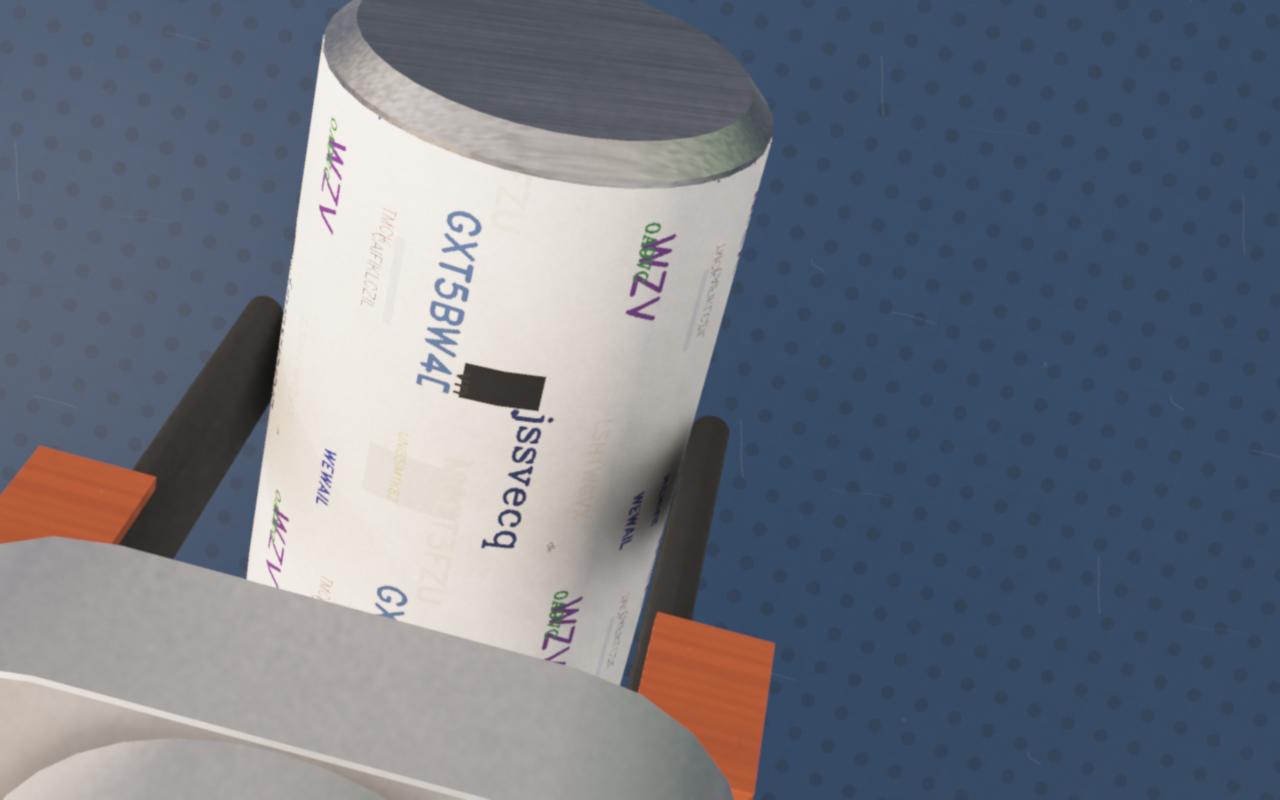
What's the range from the camera to the point at x=247, y=423?
Answer:
~30.0 centimeters
18 centimeters — is the point at x=733, y=690 closer than that to the camera?
Answer:
no
What's the distance from my viewpoint to the can at x=503, y=314?
Answer:
~26.6 centimeters
The point at x=372, y=579 is how far from the camera?
Answer:
~29.2 centimeters
From this vantage point, how far off is the point at x=554, y=573?
Answer:
~29.3 centimeters
